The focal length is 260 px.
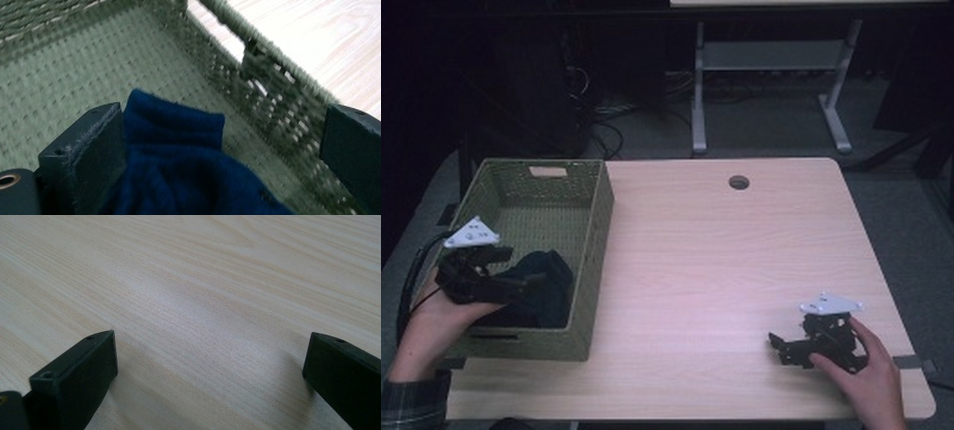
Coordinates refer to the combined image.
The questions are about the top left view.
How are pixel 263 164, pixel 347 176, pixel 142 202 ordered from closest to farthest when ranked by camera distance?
pixel 347 176 < pixel 142 202 < pixel 263 164

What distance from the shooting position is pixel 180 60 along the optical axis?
30.1 centimetres

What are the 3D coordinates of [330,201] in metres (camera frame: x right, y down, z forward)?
(0.116, 0.078, 0.211)

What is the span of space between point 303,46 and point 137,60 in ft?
0.667

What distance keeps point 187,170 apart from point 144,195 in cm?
3.2

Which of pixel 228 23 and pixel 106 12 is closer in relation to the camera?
pixel 228 23

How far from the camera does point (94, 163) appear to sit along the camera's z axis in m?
0.077

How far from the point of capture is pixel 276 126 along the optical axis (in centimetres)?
21.7

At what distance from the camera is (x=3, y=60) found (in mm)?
308

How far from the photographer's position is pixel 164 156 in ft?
0.606

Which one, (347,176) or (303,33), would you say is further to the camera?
(303,33)

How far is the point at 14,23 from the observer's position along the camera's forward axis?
1.015ft

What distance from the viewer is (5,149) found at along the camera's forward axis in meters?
0.257

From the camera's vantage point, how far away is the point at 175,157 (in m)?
0.174

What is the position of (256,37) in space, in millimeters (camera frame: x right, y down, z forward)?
(45, -47, 171)

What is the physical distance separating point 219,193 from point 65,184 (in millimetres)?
97

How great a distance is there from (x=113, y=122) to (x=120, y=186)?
0.314 feet
